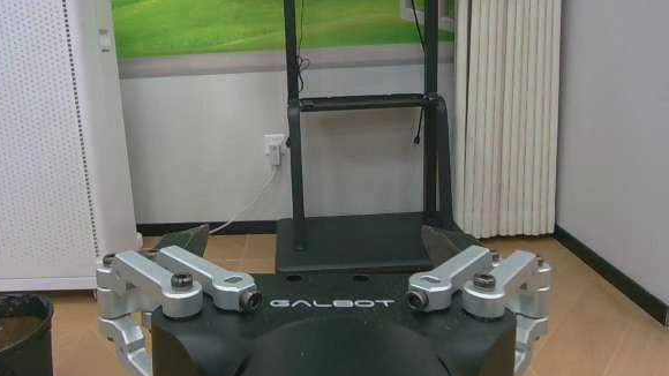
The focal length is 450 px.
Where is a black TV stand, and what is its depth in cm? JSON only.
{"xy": [362, 242], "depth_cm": 164.5}
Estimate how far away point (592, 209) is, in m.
1.55
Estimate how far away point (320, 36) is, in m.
1.79
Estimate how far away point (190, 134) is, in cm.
188.4
